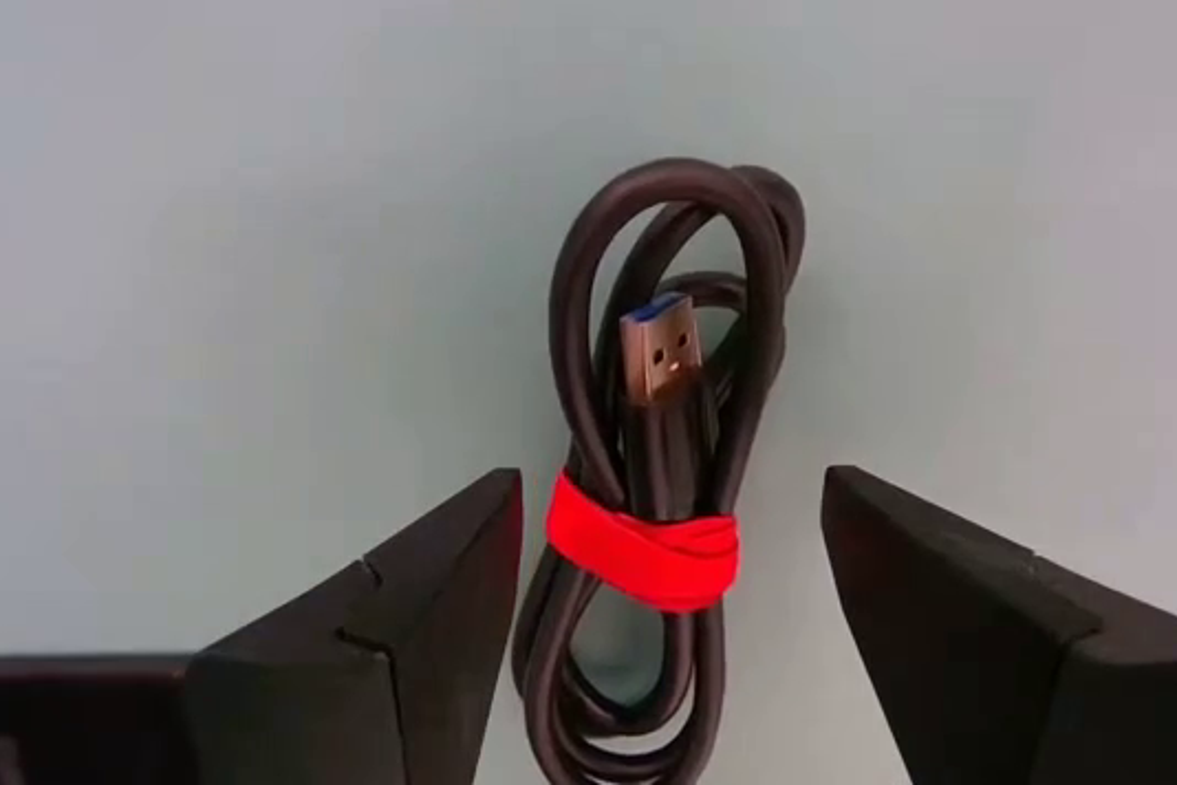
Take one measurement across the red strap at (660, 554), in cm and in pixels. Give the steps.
Actual span ≈ 3.1 cm
Edges: (547, 526), (735, 573)
Span in the image = √((735 - 547)² + (573 - 526)²) = 194 px
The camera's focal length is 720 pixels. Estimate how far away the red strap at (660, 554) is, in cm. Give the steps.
Depth = focal length · actual span / span in the image = 720 · 3.1 / 194 = 11.5 cm
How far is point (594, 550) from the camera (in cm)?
11.2
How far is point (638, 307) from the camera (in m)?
0.10
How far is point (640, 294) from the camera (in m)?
0.10
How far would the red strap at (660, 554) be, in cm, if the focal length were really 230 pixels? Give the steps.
Depth = focal length · actual span / span in the image = 230 · 3.1 / 194 = 3.7 cm
